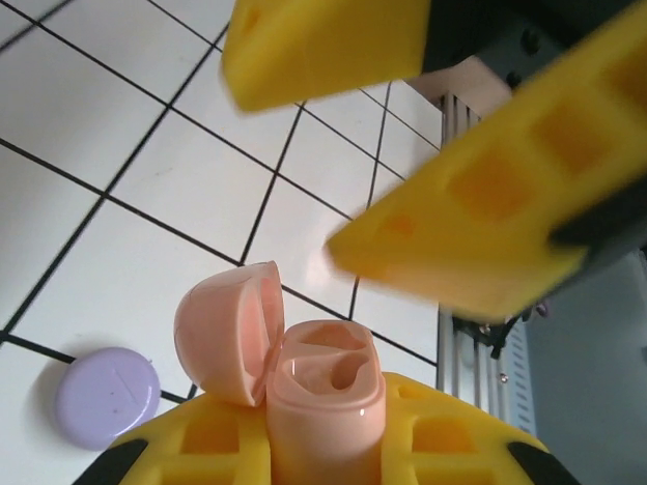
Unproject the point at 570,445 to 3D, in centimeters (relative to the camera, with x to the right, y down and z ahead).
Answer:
(26.4, 21.6, 43.2)

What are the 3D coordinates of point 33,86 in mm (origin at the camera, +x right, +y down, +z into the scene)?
(-190, -102, 266)

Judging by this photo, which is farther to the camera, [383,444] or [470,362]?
[470,362]

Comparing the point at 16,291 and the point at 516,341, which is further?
the point at 516,341

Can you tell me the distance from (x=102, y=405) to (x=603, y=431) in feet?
1.773

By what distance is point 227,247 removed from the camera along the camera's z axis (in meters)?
0.296

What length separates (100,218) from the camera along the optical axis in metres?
0.254

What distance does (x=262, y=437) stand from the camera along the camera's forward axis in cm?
6.3

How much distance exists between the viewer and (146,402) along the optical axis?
0.684 ft

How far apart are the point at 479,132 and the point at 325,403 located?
47 mm

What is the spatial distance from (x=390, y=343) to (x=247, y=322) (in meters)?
0.295

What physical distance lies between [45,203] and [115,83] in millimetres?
116

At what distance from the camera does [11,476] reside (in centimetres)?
18.2

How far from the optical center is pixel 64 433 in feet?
0.615

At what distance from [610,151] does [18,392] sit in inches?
9.77

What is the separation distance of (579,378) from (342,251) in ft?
1.823

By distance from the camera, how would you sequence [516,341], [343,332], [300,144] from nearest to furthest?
[343,332], [300,144], [516,341]

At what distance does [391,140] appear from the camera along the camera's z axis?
19.20 inches

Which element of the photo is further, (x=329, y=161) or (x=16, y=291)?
(x=329, y=161)

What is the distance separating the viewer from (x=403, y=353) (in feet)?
1.148

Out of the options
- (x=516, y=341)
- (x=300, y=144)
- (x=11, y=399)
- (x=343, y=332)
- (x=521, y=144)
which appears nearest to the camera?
(x=521, y=144)

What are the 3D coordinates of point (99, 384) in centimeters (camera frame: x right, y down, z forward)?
(-11.1, 7.0, 20.0)

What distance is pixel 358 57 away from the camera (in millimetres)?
107
